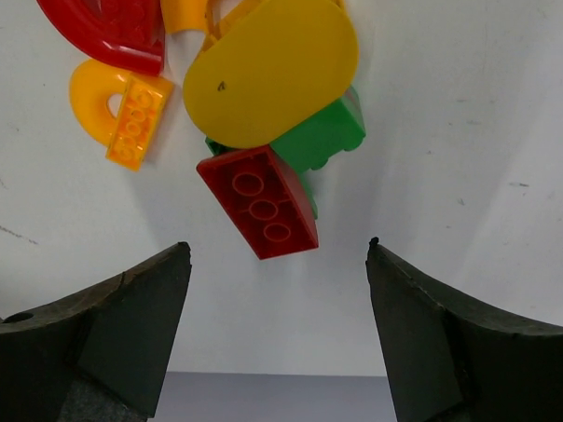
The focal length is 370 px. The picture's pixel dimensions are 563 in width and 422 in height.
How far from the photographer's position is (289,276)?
254 mm

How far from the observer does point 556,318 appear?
0.918 feet

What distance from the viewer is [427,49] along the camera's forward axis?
0.139 metres

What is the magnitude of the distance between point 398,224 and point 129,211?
157mm

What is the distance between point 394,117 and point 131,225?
0.532ft

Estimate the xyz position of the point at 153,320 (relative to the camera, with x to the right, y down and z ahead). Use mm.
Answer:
(-39, 33, 112)

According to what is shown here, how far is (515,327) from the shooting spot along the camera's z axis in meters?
0.065

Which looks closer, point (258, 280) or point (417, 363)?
point (417, 363)

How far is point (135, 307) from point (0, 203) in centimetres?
17.2

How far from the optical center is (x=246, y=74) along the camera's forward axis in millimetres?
117

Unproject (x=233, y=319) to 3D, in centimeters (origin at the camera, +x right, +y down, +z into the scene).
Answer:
(-3.9, 8.9, 30.2)

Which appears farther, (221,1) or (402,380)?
(221,1)

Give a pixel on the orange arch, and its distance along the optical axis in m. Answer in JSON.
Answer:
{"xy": [124, 105], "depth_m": 0.152}

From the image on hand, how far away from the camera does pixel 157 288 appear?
11.5 cm

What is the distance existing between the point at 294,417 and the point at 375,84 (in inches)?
14.53

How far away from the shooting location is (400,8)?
129 millimetres

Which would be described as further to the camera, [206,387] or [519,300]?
[206,387]

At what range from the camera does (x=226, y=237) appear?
227mm

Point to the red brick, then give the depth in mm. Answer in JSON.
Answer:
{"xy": [259, 212], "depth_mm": 164}
